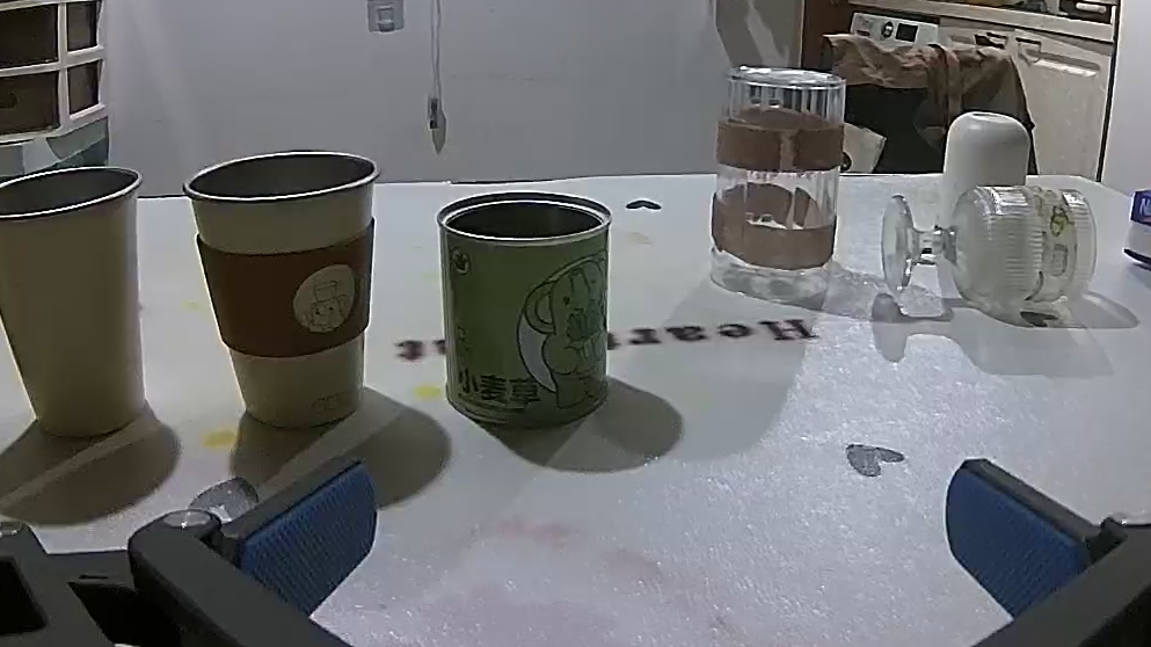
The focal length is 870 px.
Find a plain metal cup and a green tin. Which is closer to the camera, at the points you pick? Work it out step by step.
Plain metal cup: at (55, 237), depth ≈ 27.4 cm
Green tin: at (524, 257), depth ≈ 33.2 cm
Compare the depths: 27.4 < 33.2
Closer: plain metal cup
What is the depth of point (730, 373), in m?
0.409
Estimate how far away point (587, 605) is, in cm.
25.0
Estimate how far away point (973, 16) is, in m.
2.605
